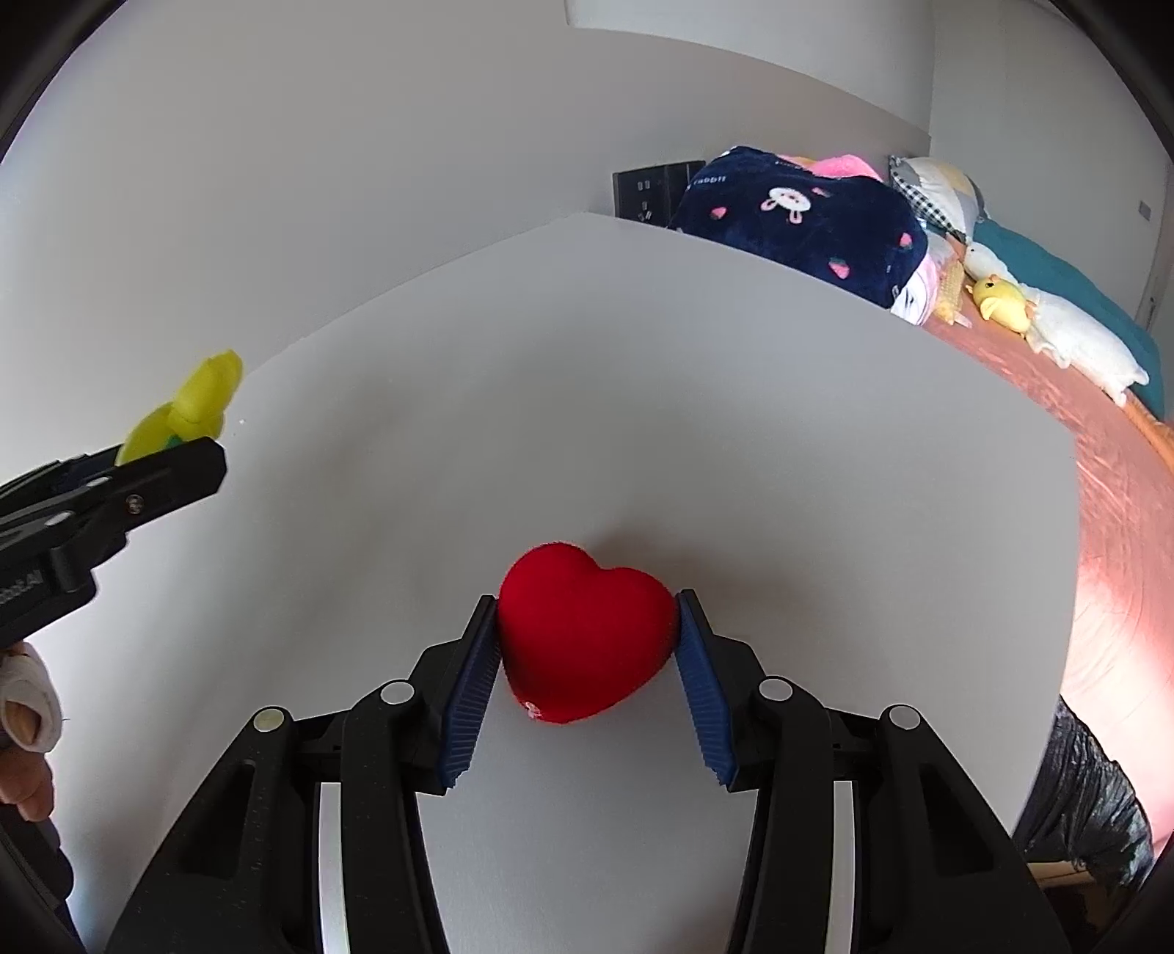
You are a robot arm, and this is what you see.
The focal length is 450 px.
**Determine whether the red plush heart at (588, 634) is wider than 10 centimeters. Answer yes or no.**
no

